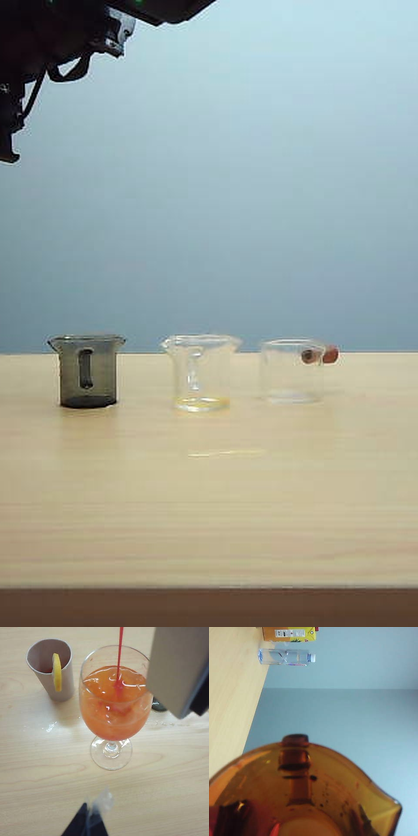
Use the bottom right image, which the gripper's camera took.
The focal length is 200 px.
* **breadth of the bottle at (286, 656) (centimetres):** 6.0
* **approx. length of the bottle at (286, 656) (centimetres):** 23.5
